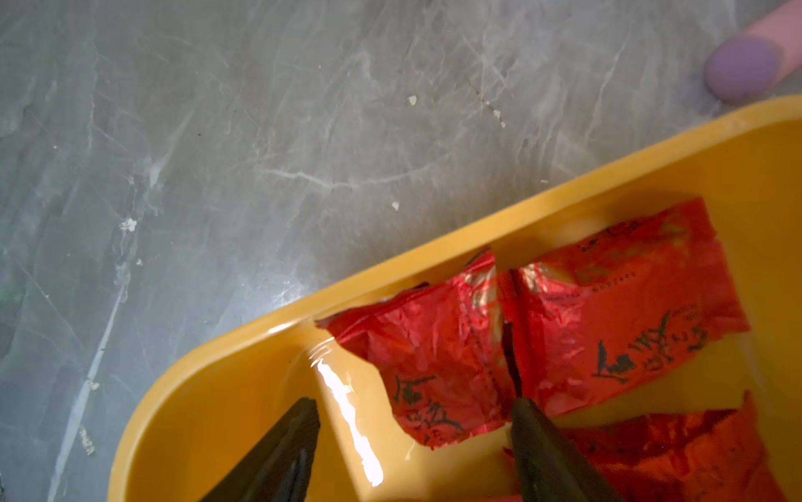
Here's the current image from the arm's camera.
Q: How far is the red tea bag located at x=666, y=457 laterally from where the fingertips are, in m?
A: My estimate is 0.093 metres to the right.
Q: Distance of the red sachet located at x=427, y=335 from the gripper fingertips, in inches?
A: 1.2 inches in a straight line.
